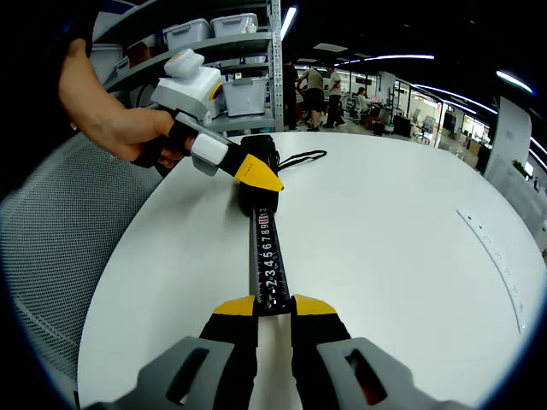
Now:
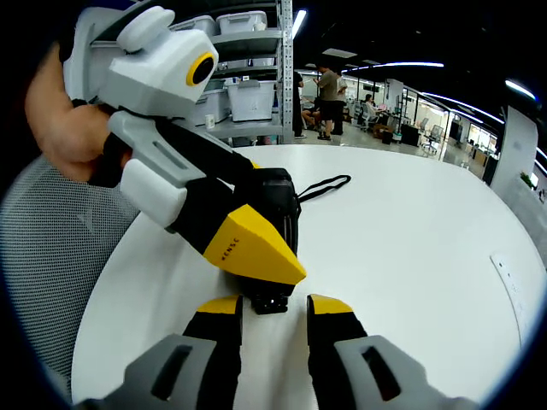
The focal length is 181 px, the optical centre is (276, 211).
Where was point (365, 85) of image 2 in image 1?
[357, 78]
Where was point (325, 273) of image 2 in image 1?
[300, 204]
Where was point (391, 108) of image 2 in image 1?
[382, 100]
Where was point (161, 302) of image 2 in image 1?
[184, 229]
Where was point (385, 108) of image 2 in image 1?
[376, 100]
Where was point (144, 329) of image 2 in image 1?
[169, 248]
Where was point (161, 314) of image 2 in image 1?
[185, 236]
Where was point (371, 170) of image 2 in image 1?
[346, 148]
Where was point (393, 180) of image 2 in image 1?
[364, 154]
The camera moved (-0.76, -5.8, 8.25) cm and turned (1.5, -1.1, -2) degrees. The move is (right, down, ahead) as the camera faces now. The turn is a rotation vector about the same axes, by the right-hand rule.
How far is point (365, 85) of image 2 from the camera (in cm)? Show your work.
In image 1: (357, 78)
Lens distortion: too large to triangulate
Estimated depth ≈ 431.4 cm
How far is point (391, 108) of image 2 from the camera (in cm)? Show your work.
In image 1: (382, 100)
Lens distortion: too large to triangulate
Estimated depth ≈ 393.6 cm
